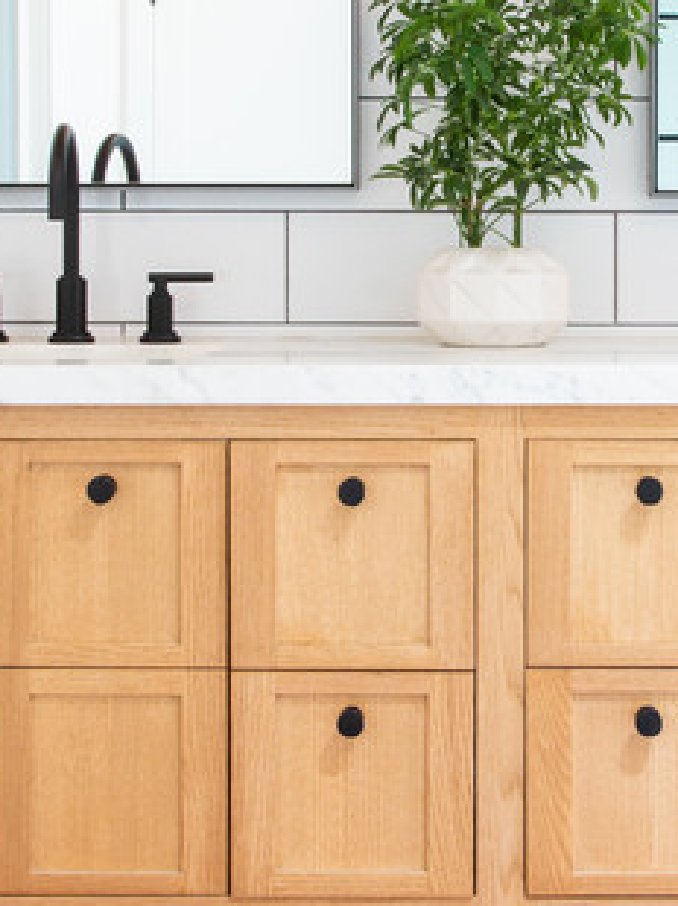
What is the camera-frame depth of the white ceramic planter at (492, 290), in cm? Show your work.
Edges: (416, 296), (569, 296)
Actual size across the line of sight ≈ 19.0 cm
Apparent size = 569 - 416 = 153 px
Focal length ≈ 1760 px
Distance = focal length · actual size / apparent size = 1760 · 19.0 / 153 = 218.6 cm
